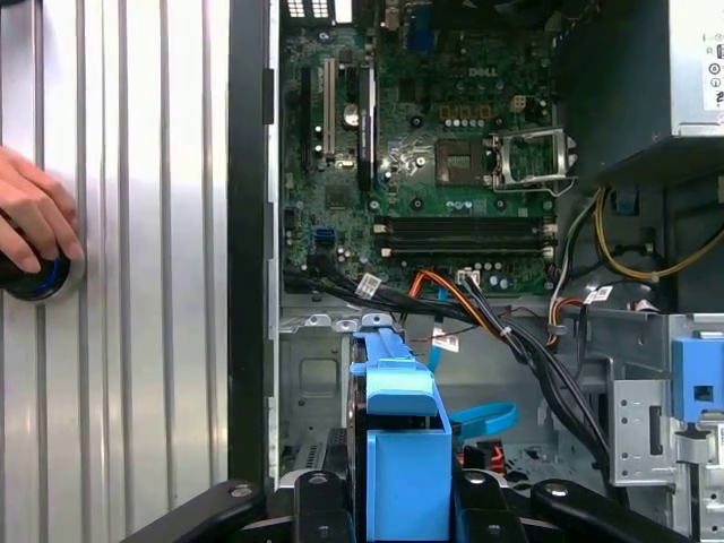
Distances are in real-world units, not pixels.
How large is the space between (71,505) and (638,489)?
46.9 cm

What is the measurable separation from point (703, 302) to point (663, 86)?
0.197 meters

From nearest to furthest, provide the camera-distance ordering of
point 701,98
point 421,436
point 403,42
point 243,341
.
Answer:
point 421,436
point 243,341
point 701,98
point 403,42

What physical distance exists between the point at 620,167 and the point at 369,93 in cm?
19.5

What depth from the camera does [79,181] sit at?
421mm

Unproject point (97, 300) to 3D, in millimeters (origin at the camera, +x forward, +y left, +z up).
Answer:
(417, 245, -22)

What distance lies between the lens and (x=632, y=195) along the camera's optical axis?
1.353 feet

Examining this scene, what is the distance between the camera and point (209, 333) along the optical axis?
0.418 m

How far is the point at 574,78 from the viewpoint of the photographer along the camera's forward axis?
38.3cm

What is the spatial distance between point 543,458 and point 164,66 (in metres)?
0.508

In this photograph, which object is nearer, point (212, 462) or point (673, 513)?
point (673, 513)

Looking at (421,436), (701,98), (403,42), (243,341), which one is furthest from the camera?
(403,42)

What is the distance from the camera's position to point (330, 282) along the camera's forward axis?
0.351 m

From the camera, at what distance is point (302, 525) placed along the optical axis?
0.092 metres

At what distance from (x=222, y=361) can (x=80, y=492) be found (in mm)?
179

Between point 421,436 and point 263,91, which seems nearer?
point 421,436

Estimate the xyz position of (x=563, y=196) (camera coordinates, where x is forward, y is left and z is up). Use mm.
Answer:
(414, -190, 75)

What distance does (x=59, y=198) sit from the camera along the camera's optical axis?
0.403 m

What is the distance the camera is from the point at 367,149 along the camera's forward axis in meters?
0.334

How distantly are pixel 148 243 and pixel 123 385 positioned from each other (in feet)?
0.440

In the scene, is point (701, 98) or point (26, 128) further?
point (26, 128)

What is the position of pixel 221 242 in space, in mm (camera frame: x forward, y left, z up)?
(420, 129, 32)

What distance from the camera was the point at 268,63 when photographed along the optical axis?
251 mm
